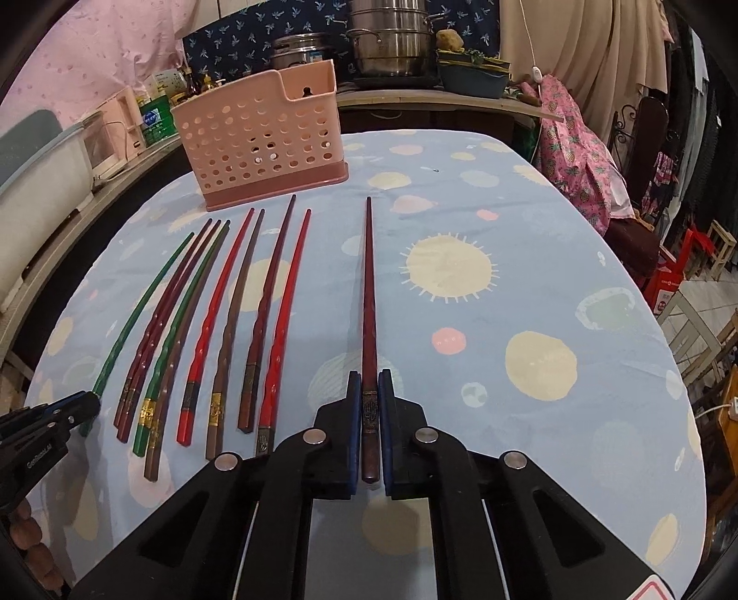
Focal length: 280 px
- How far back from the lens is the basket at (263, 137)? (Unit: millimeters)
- Along the camera's viewing axis, the basket at (263, 137) is 247 mm out.
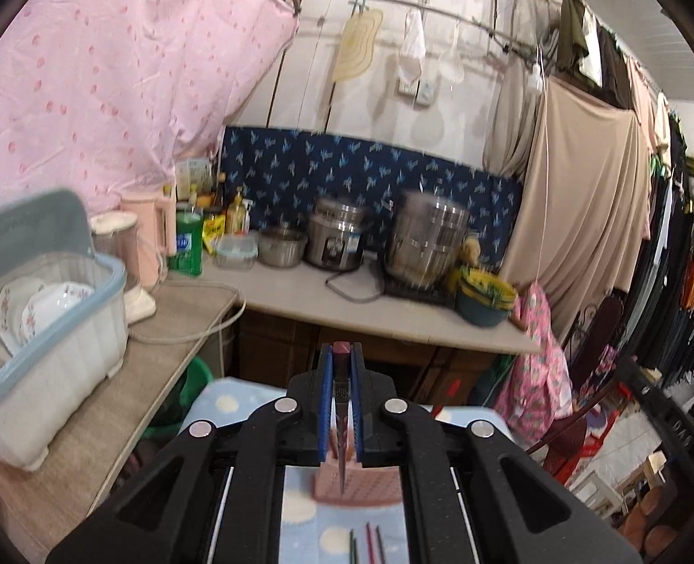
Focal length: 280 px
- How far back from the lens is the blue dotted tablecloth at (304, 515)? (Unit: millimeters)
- Along the camera's viewing axis, the blue dotted tablecloth at (304, 515) is 306 mm out.
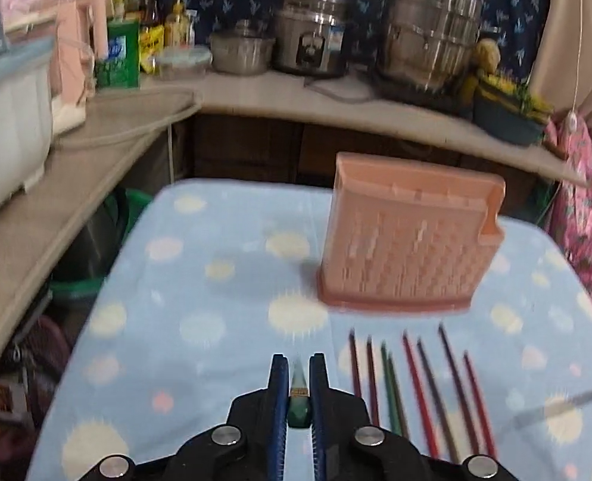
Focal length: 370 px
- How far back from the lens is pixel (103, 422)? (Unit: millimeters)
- Along the camera's viewing axis, pixel (103, 422) is 249 mm out.
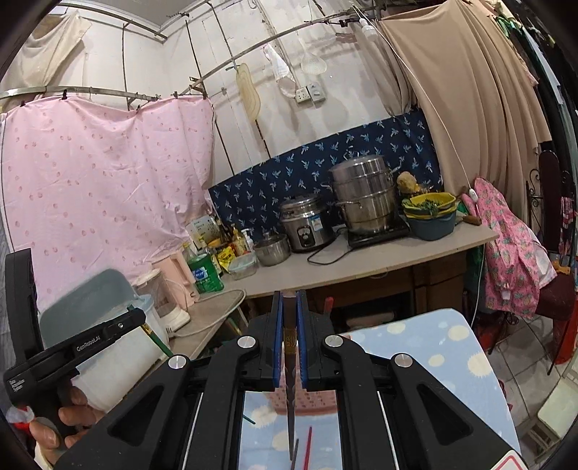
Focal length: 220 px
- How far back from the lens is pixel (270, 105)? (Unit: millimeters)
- Along the camera's viewing axis, pixel (270, 105) is 1250 mm out.
